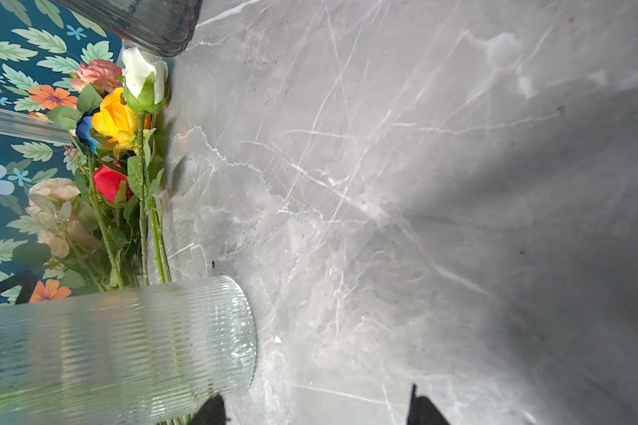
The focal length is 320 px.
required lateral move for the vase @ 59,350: Left
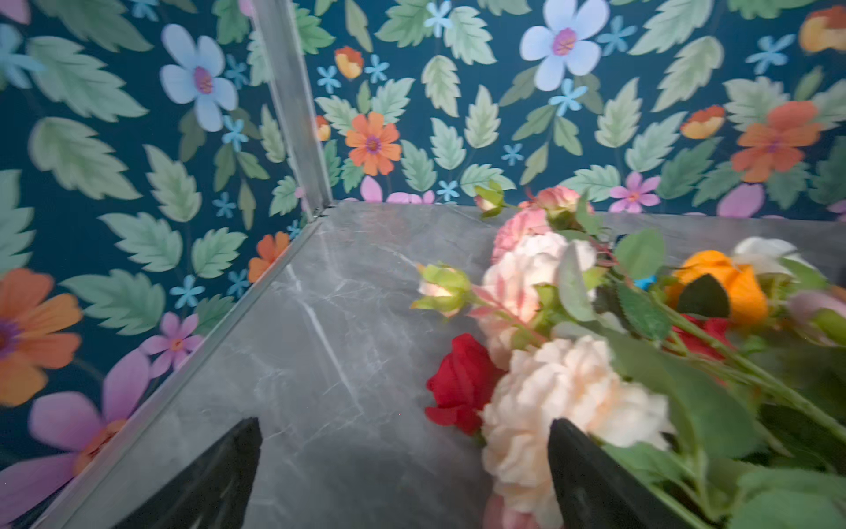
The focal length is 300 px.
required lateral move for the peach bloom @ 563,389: Right
